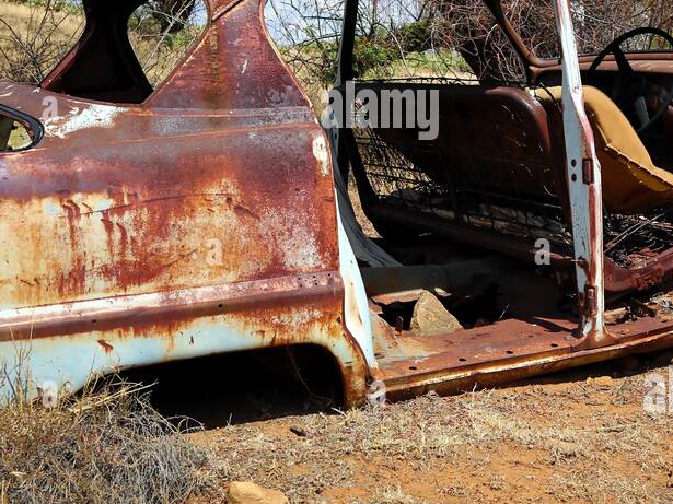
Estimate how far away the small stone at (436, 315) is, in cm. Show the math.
Edges: (409, 326), (462, 326)
Actual size ~ 23.5 cm
Size in the image = 462 - 409 = 53 px
Focal length ~ 1010 px
Distance = focal length * actual size / size in the image = 1010 * 23.5 / 53 = 447.8 cm
